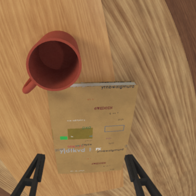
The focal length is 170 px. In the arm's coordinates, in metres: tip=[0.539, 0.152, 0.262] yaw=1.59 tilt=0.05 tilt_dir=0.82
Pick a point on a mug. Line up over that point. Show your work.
Mug: pixel (53, 63)
Going straight down, the gripper lands at: (76, 73)
Gap right in the image ≈ -0.039 m
Gap up in the image ≈ 0.020 m
Image right, in the arm's axes = (cos(yaw), sin(yaw)) = (cos(1.59), sin(1.59)) = (-0.019, 1.000)
Image up, in the arm's axes = (-sin(yaw), cos(yaw)) = (-1.000, -0.019)
Move = gap right × image right + gap up × image up = -0.039 × (-0.019, 1.000) + 0.020 × (-1.000, -0.019) = (-0.019, -0.039) m
New position = tip + move = (0.539, 0.152) + (-0.019, -0.039) = (0.520, 0.113) m
Distance to move = √((-0.019)² + (-0.039)²) = 0.043 m
Already lined up (within 0.02 m)? 0.043 ≥ 0.02, so no
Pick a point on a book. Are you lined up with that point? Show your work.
Book: pixel (92, 125)
Going straight down, the gripper lands at: (76, 73)
Gap right in the image ≈ 0.031 m
Gap up in the image ≈ -0.097 m
Image right, in the arm's axes = (cos(yaw), sin(yaw)) = (cos(1.59), sin(1.59)) = (-0.019, 1.000)
Image up, in the arm's axes = (-sin(yaw), cos(yaw)) = (-1.000, -0.019)
Move = gap right × image right + gap up × image up = 0.031 × (-0.019, 1.000) + (-0.097) × (-1.000, -0.019) = (0.096, 0.033) m
New position = tip + move = (0.539, 0.152) + (0.096, 0.033) = (0.635, 0.185) m
Distance to move = √(0.096² + 0.033²) = 0.102 m
Lined up (within 0.02 m)? 0.102 ≥ 0.02, so no
